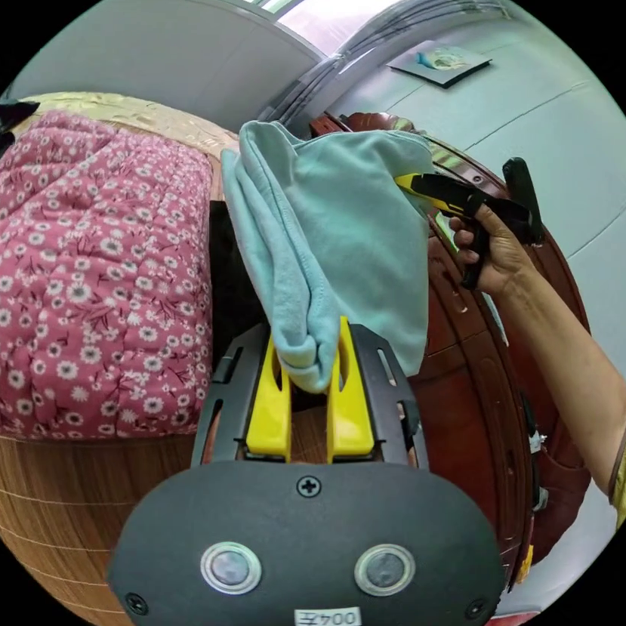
Find the real distance, not the image one, between pixel [258, 483] and pixel [271, 468]. Answer: 0.6 centimeters
From the camera, how far is pixel [271, 468]? Answer: 4.8 centimeters
Depth reading at pixel [258, 483]? Answer: 4.4 centimeters
Tell me the distance from the camera to pixel [287, 495]. Answer: 4.2 centimeters
Distance from pixel [359, 502] to pixel [287, 495]? Answer: 1.9 centimeters
How far off is pixel [359, 502] from whoever took this picture? Answer: 4.1 centimeters
